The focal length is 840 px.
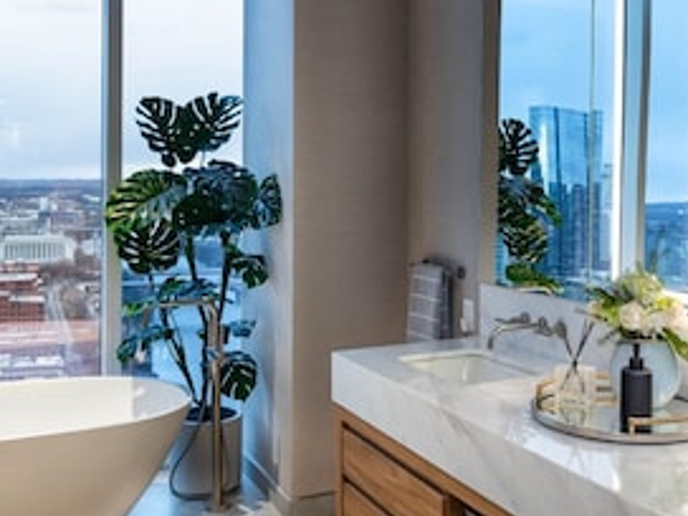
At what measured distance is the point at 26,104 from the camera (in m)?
4.09

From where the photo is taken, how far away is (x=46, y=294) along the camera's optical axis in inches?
165

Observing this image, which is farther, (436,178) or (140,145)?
(140,145)

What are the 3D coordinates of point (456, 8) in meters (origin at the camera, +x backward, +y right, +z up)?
(-3.36, 0.47, 1.03)

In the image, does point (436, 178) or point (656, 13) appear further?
point (436, 178)

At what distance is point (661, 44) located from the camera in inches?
93.3

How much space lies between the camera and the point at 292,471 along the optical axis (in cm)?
376

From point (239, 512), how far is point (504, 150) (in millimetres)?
1989

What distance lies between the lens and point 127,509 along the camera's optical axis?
3.44 meters

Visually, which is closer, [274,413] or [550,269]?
[550,269]

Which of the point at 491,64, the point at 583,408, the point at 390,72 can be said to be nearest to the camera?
the point at 583,408

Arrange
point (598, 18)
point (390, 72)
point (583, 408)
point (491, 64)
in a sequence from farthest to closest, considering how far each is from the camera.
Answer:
1. point (390, 72)
2. point (491, 64)
3. point (598, 18)
4. point (583, 408)

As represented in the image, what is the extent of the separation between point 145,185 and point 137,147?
0.49 metres

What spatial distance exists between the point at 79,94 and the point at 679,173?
2.95 m

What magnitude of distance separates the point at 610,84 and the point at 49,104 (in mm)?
2734

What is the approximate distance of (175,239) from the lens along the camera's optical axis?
12.9ft

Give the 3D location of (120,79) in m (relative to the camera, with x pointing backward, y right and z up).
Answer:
(-4.18, -1.09, 0.89)

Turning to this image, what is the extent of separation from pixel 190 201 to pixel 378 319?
38.6 inches

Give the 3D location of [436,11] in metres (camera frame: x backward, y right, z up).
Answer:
(-3.52, 0.40, 1.06)

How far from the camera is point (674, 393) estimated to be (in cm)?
214

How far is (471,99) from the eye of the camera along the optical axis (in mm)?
3266

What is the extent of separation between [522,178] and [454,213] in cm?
48

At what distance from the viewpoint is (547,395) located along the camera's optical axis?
90.1 inches
